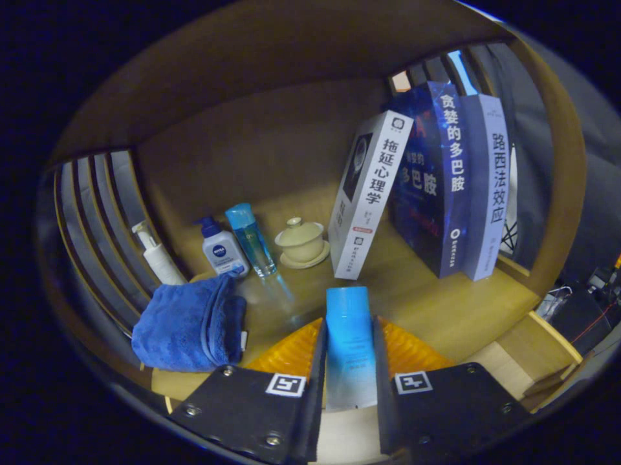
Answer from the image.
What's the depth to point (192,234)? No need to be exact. ~15 inches.
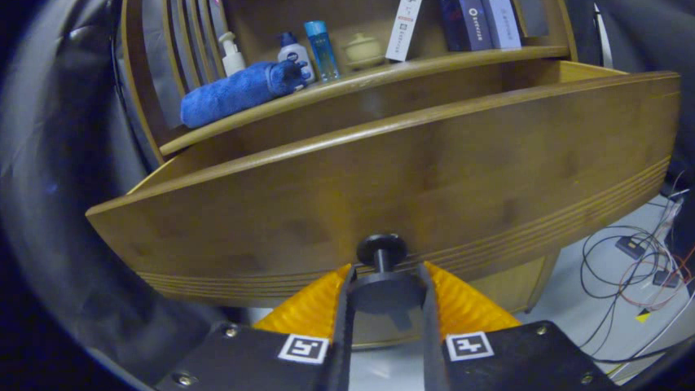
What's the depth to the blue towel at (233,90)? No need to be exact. ~12 inches.
